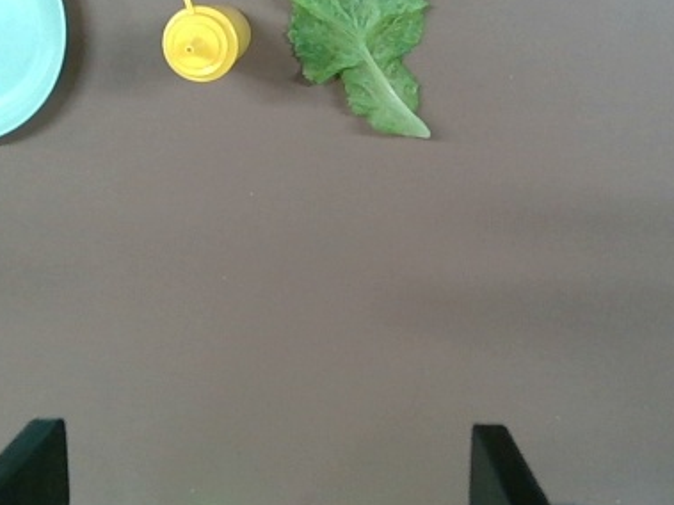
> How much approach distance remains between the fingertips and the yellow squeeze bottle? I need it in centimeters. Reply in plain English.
About 27.7 centimetres, forward only.
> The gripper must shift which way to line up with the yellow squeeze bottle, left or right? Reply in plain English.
left
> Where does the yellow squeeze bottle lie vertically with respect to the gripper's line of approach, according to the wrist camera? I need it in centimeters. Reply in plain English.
That's 12.3 centimetres up, gripper frame.
